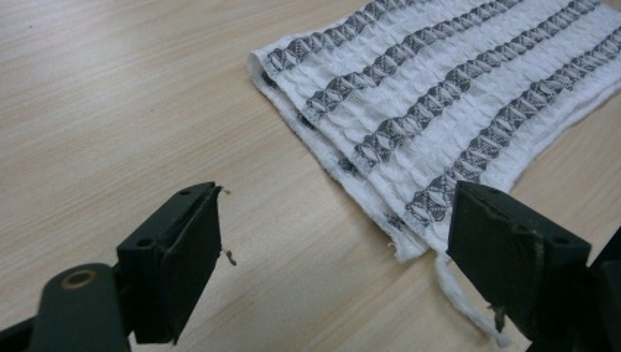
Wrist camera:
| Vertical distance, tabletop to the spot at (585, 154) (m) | 0.000 |
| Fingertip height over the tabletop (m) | 0.026 |
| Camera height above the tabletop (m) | 0.126 |
